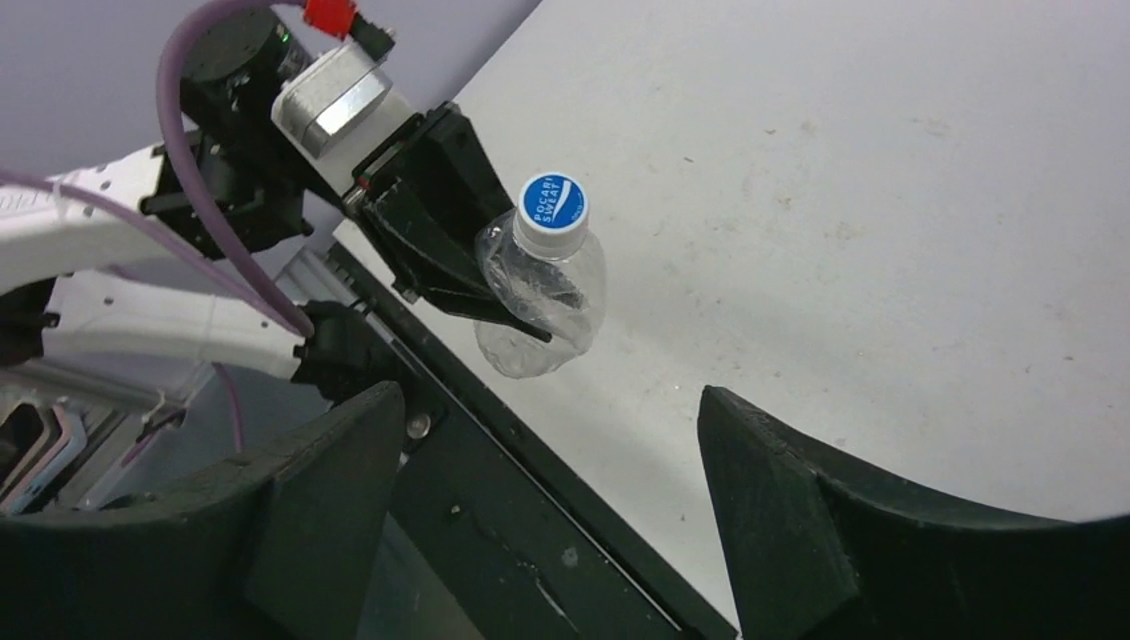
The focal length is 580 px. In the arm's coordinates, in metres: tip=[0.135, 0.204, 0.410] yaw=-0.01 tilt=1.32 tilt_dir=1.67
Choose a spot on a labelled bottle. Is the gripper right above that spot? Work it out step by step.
Labelled bottle: pixel (539, 252)
Going straight down, the gripper lands at: (735, 523)
Offset right in the image ≈ -0.030 m
Offset up in the image ≈ 0.080 m
Image right, in the arm's axes = (cos(yaw), sin(yaw)) = (cos(-0.01), sin(-0.01)) = (1.000, -0.010)
Image up, in the arm's axes = (-sin(yaw), cos(yaw)) = (0.010, 1.000)
Move = offset right × image right + offset up × image up = -0.030 × (1.000, -0.010) + 0.080 × (0.010, 1.000) = (-0.029, 0.080) m
Target = tip + move = (0.135, 0.204) + (-0.029, 0.080) = (0.106, 0.284) m
Length of the move = √((-0.029)² + 0.080²) = 0.085 m
Lined up (within 0.02 m)? 0.085 ≥ 0.02, so no
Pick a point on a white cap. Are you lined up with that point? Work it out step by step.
White cap: pixel (551, 220)
Going straight down, the gripper lands at: (735, 523)
Offset right in the image ≈ -0.019 m
Offset up in the image ≈ 0.084 m
Image right, in the arm's axes = (cos(yaw), sin(yaw)) = (cos(-0.01), sin(-0.01)) = (1.000, -0.010)
Image up, in the arm's axes = (-sin(yaw), cos(yaw)) = (0.010, 1.000)
Move = offset right × image right + offset up × image up = -0.019 × (1.000, -0.010) + 0.084 × (0.010, 1.000) = (-0.018, 0.084) m
Target = tip + move = (0.135, 0.204) + (-0.018, 0.084) = (0.117, 0.288) m
Length of the move = √((-0.018)² + 0.084²) = 0.086 m
Lined up (within 0.02 m)? 0.086 ≥ 0.02, so no
